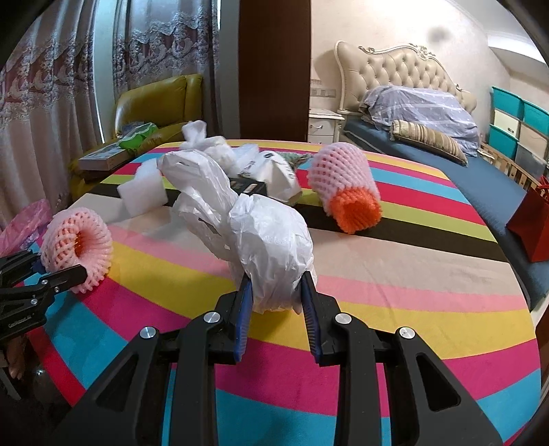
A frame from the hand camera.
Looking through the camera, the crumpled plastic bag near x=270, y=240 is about 0.112 m away.
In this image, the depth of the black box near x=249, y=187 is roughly 0.217 m.
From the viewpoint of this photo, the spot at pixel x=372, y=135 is 1.283 m away.
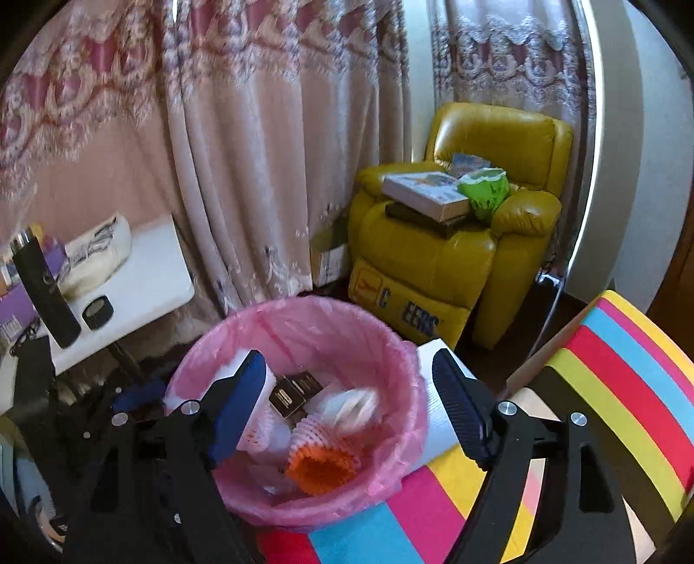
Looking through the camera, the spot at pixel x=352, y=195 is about 1.410 m away.
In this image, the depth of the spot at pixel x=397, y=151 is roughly 1.386 m.
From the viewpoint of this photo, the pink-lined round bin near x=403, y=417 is 0.184 m away.
